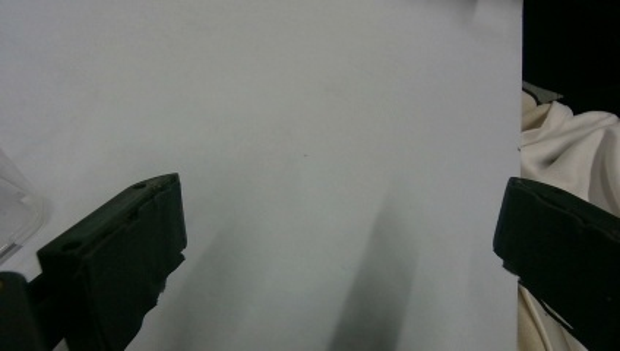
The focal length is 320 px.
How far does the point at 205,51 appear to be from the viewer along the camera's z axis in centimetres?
16.5

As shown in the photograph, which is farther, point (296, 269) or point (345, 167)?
point (345, 167)

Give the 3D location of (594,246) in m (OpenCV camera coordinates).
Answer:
(0.057, 0.014, 0.063)

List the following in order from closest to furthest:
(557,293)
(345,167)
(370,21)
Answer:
(557,293), (345,167), (370,21)

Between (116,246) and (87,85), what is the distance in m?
0.106

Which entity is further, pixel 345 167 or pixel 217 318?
pixel 345 167

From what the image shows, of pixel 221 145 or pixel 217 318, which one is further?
pixel 221 145

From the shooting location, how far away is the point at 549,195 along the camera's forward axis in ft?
0.245

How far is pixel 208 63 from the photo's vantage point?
16.1 cm

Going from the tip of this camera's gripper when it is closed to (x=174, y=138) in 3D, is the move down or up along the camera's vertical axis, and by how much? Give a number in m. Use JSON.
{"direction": "up", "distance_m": 0.023}

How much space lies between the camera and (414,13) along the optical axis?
0.249 metres

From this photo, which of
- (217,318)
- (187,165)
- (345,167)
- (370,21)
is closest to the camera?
(217,318)

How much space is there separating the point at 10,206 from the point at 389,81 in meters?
0.184

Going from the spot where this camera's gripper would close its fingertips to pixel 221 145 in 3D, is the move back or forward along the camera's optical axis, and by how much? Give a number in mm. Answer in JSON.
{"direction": "forward", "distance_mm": 23}

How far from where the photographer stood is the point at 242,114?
0.486 ft

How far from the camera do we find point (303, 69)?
0.177m

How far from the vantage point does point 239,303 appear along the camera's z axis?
105mm

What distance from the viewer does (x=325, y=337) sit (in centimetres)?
10.6

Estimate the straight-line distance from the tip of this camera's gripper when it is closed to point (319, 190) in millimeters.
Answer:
24

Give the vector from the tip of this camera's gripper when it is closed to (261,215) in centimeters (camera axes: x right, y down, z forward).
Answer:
(-2.9, 0.8, 1.0)

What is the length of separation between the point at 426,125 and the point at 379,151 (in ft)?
0.134

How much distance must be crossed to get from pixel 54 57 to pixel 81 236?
123 mm

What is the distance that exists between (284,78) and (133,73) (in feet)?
0.235

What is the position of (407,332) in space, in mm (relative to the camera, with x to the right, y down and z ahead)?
(35, 57, 114)

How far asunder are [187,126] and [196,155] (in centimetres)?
1.6

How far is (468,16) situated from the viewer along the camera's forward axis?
0.894 feet

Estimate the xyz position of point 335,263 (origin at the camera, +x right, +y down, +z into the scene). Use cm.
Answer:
(1.0, 3.4, 12.1)
